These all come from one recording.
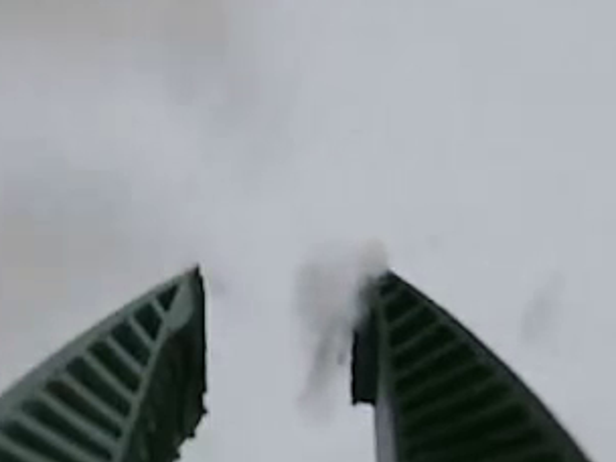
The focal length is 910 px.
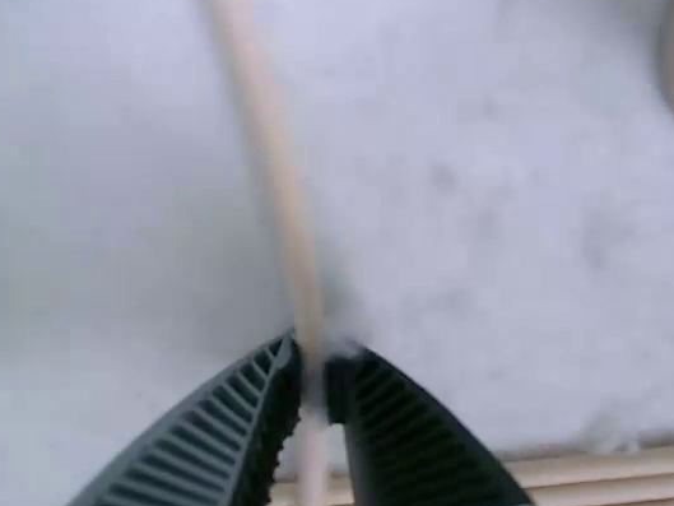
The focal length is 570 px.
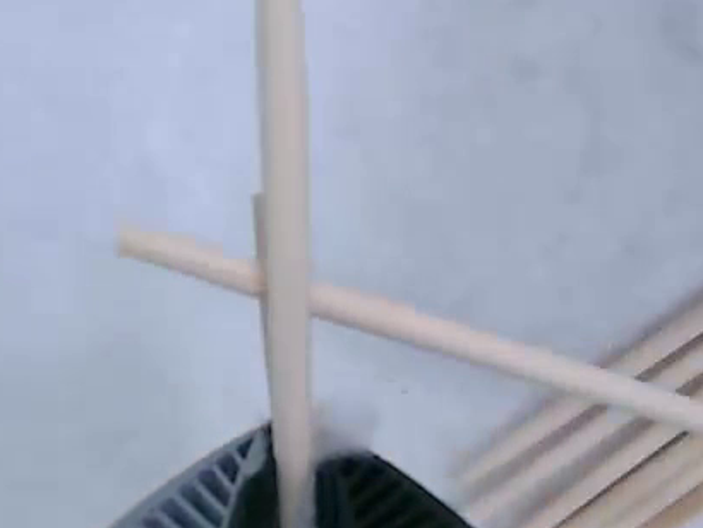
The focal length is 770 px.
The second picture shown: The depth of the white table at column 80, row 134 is 11.3 centimetres.
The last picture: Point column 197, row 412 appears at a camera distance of 19.4 centimetres.
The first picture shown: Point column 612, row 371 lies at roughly 19.3 centimetres from the camera.
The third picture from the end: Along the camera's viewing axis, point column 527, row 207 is 17.9 centimetres out.
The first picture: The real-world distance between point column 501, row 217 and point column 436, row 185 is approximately 1.5 centimetres.
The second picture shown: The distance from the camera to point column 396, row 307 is 12.6 centimetres.
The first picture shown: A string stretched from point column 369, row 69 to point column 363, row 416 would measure 7.1 centimetres.
